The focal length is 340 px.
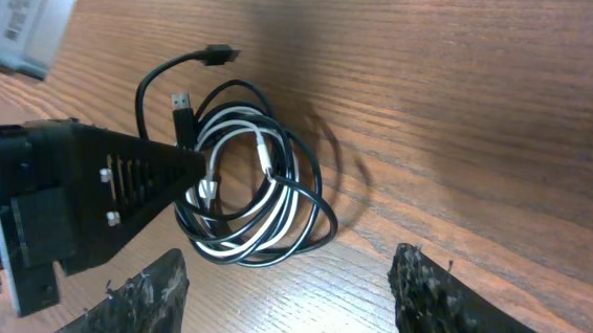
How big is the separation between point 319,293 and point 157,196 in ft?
0.382

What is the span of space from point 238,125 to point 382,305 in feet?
0.490

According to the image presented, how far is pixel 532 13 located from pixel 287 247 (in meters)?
0.205

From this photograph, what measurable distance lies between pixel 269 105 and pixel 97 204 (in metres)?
0.139

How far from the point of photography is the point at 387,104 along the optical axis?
224 mm

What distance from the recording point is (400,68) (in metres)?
0.225

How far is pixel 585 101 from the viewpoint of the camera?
7.09 inches

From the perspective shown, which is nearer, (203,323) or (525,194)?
(525,194)

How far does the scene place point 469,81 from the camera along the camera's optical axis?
0.674 feet

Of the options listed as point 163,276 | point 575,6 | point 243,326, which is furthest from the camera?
point 243,326

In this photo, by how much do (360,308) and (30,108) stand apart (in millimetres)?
465

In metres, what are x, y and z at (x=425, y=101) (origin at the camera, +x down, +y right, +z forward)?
(-0.041, 0.080, 0.214)

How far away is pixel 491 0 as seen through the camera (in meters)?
0.209

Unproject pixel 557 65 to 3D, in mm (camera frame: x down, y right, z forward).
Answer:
(-55, 142, 188)

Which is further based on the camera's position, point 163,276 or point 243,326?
point 243,326

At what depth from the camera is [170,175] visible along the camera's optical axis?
186mm

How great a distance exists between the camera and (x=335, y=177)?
0.228 metres

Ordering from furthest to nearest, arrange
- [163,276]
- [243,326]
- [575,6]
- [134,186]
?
[243,326] > [575,6] > [134,186] > [163,276]

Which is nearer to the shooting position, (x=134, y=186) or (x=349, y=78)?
(x=134, y=186)

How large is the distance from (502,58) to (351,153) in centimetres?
10.3

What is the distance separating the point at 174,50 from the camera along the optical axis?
1.058 feet

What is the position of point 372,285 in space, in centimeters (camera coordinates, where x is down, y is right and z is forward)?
(7.1, 4.5, 20.6)

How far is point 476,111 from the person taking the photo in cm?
20.1
